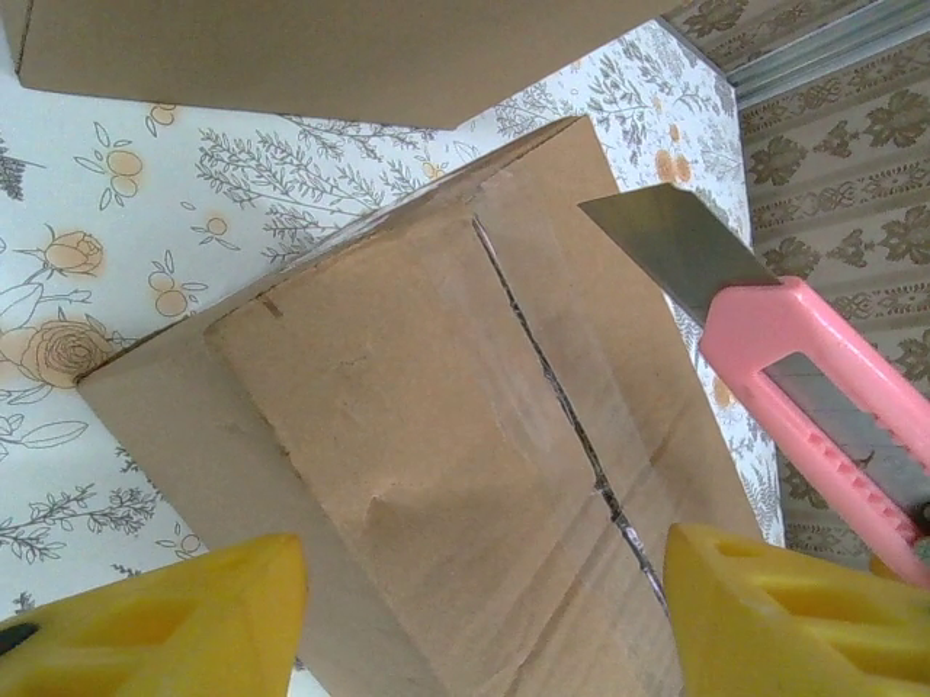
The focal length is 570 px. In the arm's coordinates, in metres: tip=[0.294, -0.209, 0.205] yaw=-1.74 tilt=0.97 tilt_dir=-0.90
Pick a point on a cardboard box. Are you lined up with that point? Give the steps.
Cardboard box: pixel (404, 402)
Going straight down, the gripper lands at: (386, 542)
Error right in the image ≈ 0.002 m
Error up in the image ≈ 0.029 m
Image right, in the arm's axes = (cos(yaw), sin(yaw)) = (cos(-1.74), sin(-1.74)) = (-0.168, -0.986)
Image up, in the arm's axes = (-sin(yaw), cos(yaw)) = (0.986, -0.168)
Move = error right * image right + error up * image up = 0.002 * (-0.168, -0.986) + 0.029 * (0.986, -0.168) = (0.028, -0.007) m
New position = tip + move = (0.294, -0.209) + (0.028, -0.007) = (0.322, -0.216) m
Distance to move = sqrt(0.028^2 + (-0.007)^2) = 0.029 m
Lined up (within 0.02 m)? 0.029 >= 0.02, so no
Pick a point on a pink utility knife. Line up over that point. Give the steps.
Pink utility knife: pixel (844, 417)
Going straight down, the gripper lands at: (386, 542)
Error right in the image ≈ 0.058 m
Error up in the image ≈ 0.023 m
Image right, in the arm's axes = (cos(yaw), sin(yaw)) = (cos(-1.74), sin(-1.74)) = (-0.168, -0.986)
Image up, in the arm's axes = (-sin(yaw), cos(yaw)) = (0.986, -0.168)
Move = error right * image right + error up * image up = 0.058 * (-0.168, -0.986) + 0.023 * (0.986, -0.168) = (0.013, -0.061) m
New position = tip + move = (0.294, -0.209) + (0.013, -0.061) = (0.307, -0.270) m
Distance to move = sqrt(0.013^2 + (-0.061)^2) = 0.062 m
Lined up before the move (within 0.02 m)? 0.062 >= 0.02, so no
